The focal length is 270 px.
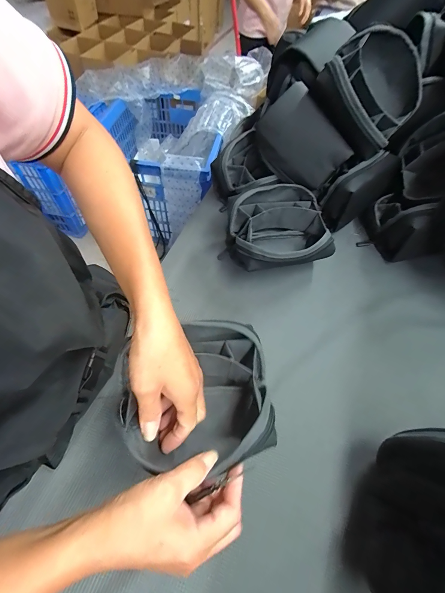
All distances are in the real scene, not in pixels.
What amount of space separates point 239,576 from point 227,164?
1.986 ft

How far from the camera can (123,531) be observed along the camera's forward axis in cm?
18.2

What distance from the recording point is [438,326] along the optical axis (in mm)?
457

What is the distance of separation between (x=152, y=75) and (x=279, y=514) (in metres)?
2.407

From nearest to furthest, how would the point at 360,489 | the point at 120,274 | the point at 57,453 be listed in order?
the point at 120,274
the point at 57,453
the point at 360,489

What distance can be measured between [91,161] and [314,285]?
38.7 centimetres

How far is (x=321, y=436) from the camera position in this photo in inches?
14.32

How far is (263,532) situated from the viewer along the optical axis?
313mm

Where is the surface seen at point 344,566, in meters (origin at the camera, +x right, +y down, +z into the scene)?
(0.127, 0.280, 0.286)

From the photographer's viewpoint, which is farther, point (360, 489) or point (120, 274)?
point (360, 489)

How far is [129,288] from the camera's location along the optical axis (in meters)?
0.230

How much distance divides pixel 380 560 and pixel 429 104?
0.680 meters

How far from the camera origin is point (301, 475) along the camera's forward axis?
1.116 feet

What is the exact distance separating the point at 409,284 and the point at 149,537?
21.14 inches

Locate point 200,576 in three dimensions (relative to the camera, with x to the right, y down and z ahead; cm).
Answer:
(-2.3, 29.7, 28.9)

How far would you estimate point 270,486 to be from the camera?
339 mm

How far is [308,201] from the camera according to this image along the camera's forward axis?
19.69 inches

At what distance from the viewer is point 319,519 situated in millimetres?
314

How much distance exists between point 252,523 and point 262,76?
2.264 m

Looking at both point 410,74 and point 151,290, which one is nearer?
point 151,290

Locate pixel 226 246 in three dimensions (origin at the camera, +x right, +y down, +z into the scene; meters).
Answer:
(0.007, -0.099, 0.529)

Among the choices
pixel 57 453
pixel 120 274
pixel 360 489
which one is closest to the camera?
pixel 120 274
